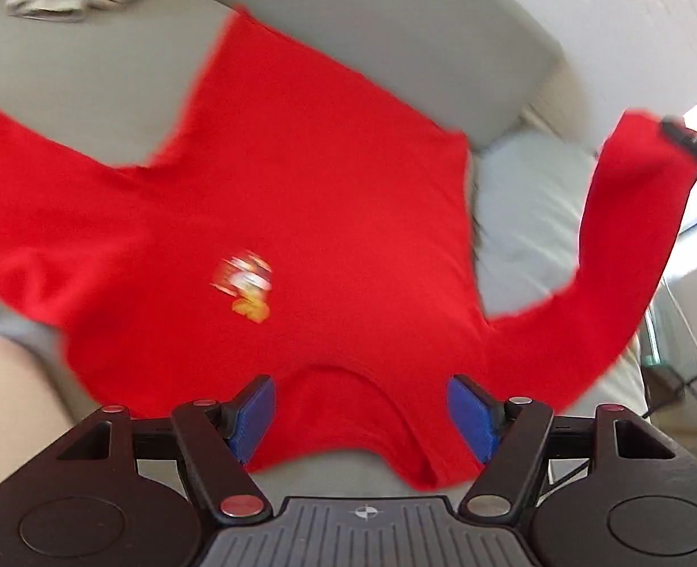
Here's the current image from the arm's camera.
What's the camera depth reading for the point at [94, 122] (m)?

0.291 m

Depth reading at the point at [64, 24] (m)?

0.314 m

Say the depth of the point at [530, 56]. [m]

0.576 m

